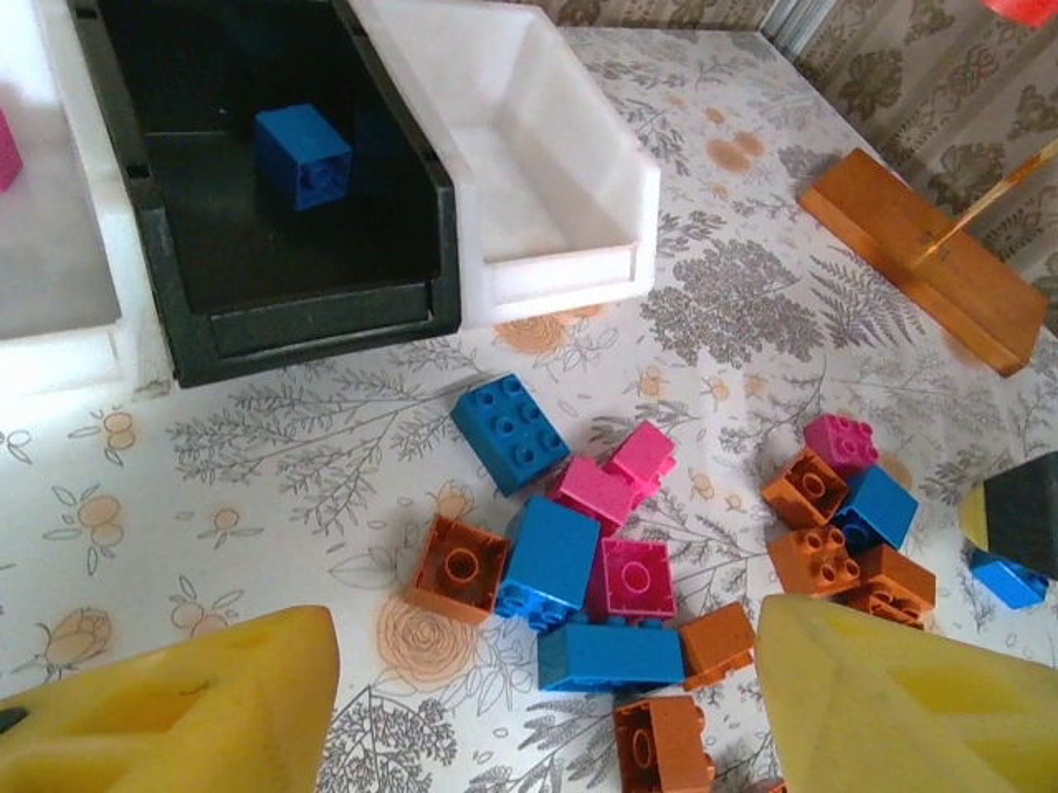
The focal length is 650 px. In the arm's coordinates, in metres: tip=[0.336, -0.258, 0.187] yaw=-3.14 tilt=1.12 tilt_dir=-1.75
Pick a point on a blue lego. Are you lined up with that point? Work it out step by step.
Blue lego: pixel (498, 417)
Spot straight below the gripper: (380, 769)
Error right in the picture: about 0.031 m
Error up in the picture: about 0.139 m
Picture right, in the arm's axes = (cos(yaw), sin(yaw)) = (cos(-3.14), sin(-3.14)) = (-1.000, -0.002)
Picture up, in the arm's axes = (-sin(yaw), cos(yaw)) = (0.002, -1.000)
Move = error right * picture right + error up * picture up = 0.031 * (-1.000, -0.002) + 0.139 * (0.002, -1.000) = (-0.031, -0.139) m
Goal = tip + move = (0.336, -0.258) + (-0.031, -0.139) = (0.305, -0.397) m
Length of the move = sqrt((-0.031)^2 + (-0.139)^2) = 0.142 m
Lined up (within 0.02 m)? 0.142 >= 0.02, so no
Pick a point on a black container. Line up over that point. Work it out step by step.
Black container: pixel (321, 306)
Spot straight below the gripper: (380, 769)
Error right in the picture: about -0.052 m
Error up in the picture: about 0.158 m
Picture right, in the arm's axes = (cos(yaw), sin(yaw)) = (cos(-3.14), sin(-3.14)) = (-1.000, -0.002)
Picture up, in the arm's axes = (-sin(yaw), cos(yaw)) = (0.002, -1.000)
Move = error right * picture right + error up * picture up = -0.052 * (-1.000, -0.002) + 0.158 * (0.002, -1.000) = (0.052, -0.158) m
Goal = tip + move = (0.336, -0.258) + (0.052, -0.158) = (0.388, -0.416) m
Length of the move = sqrt(0.052^2 + (-0.158)^2) = 0.166 m
Lined up before moving (within 0.02 m)? 0.166 >= 0.02, so no
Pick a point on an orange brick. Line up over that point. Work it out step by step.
Orange brick: pixel (718, 640)
Spot straight below the gripper: (380, 769)
Error right in the picture: about 0.123 m
Error up in the picture: about 0.047 m
Picture right, in the arm's axes = (cos(yaw), sin(yaw)) = (cos(-3.14), sin(-3.14)) = (-1.000, -0.002)
Picture up, in the arm's axes = (-sin(yaw), cos(yaw)) = (0.002, -1.000)
Move = error right * picture right + error up * picture up = 0.123 * (-1.000, -0.002) + 0.047 * (0.002, -1.000) = (-0.123, -0.047) m
Goal = tip + move = (0.336, -0.258) + (-0.123, -0.047) = (0.213, -0.305) m
Length of the move = sqrt((-0.123)^2 + (-0.047)^2) = 0.132 m
Lined up before moving (within 0.02 m)? 0.132 >= 0.02, so no
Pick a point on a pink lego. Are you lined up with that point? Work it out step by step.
Pink lego: pixel (640, 461)
Spot straight below the gripper: (380, 769)
Error right in the picture: about 0.095 m
Error up in the picture: about 0.122 m
Picture right, in the arm's axes = (cos(yaw), sin(yaw)) = (cos(-3.14), sin(-3.14)) = (-1.000, -0.002)
Picture up, in the arm's axes = (-sin(yaw), cos(yaw)) = (0.002, -1.000)
Move = error right * picture right + error up * picture up = 0.095 * (-1.000, -0.002) + 0.122 * (0.002, -1.000) = (-0.095, -0.122) m
Goal = tip + move = (0.336, -0.258) + (-0.095, -0.122) = (0.241, -0.380) m
Length of the move = sqrt((-0.095)^2 + (-0.122)^2) = 0.155 m
Lined up (within 0.02 m)? 0.155 >= 0.02, so no
